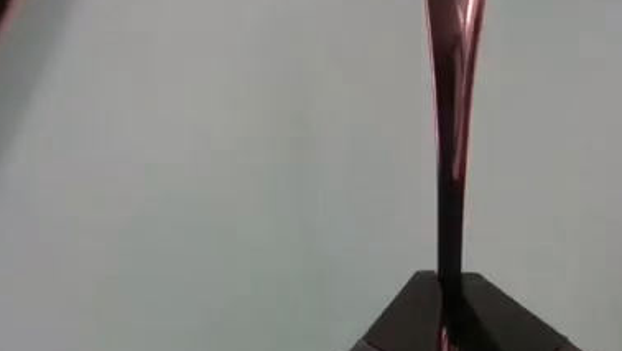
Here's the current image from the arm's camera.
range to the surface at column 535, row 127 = 18.6 centimetres
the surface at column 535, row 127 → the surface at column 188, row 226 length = 12.6 centimetres
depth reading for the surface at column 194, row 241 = 18.1 centimetres
